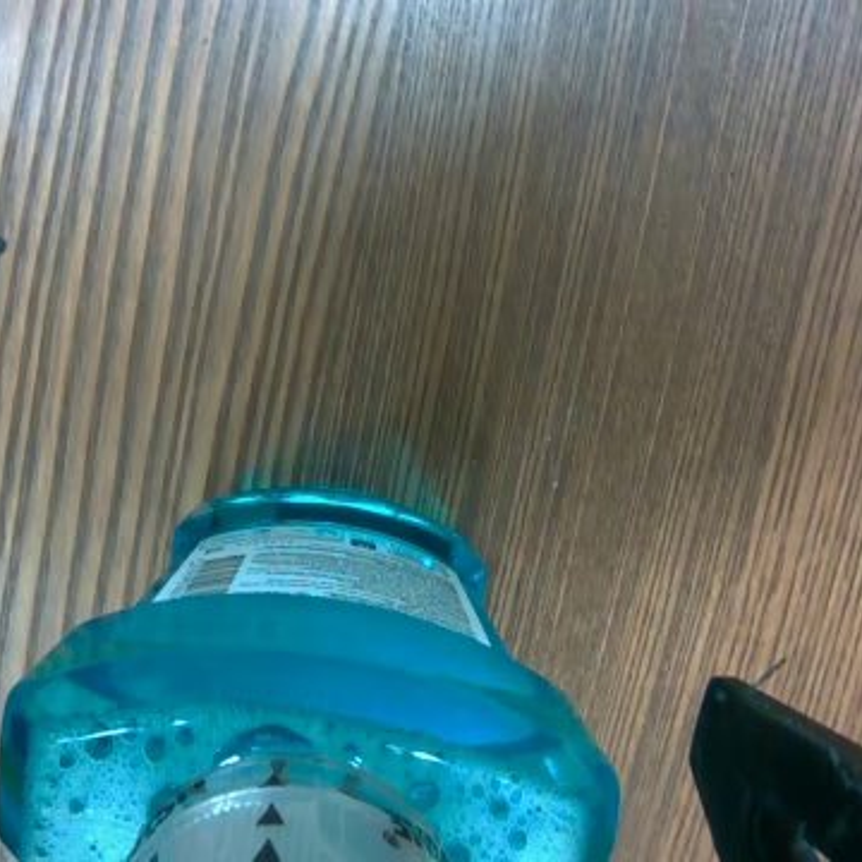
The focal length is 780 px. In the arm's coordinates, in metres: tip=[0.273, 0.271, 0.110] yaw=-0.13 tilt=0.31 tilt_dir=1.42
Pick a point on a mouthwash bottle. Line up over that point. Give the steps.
Mouthwash bottle: pixel (293, 717)
Where the gripper would land: (318, 714)
Offset right in the image ≈ -0.003 m
Offset up in the image ≈ 0.005 m
Image right, in the arm's axes = (cos(yaw), sin(yaw)) = (cos(-0.13), sin(-0.13)) = (0.992, -0.130)
Image up, in the arm's axes = (-sin(yaw), cos(yaw)) = (0.130, 0.992)
Move = offset right · image right + offset up · image up = -0.003 · (0.992, -0.130) + 0.005 · (0.130, 0.992) = (-0.002, 0.005) m
Goal = tip + move = (0.273, 0.271) + (-0.002, 0.005) = (0.271, 0.276) m
Length of the move = √((-0.002)² + 0.005²) = 0.005 m
Lined up already (within 0.02 m)? 0.005 < 0.02, so yes
